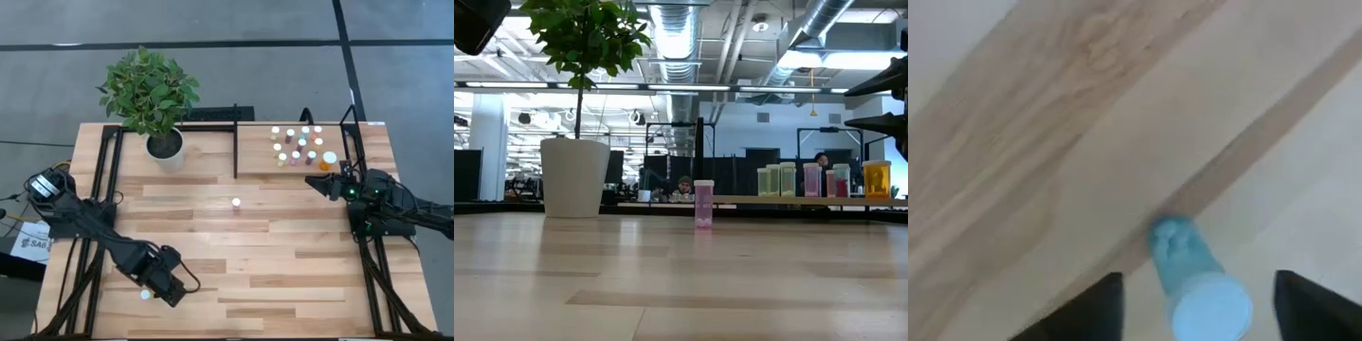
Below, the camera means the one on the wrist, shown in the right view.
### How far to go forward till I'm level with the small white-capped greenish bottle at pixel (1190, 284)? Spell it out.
One centimetre

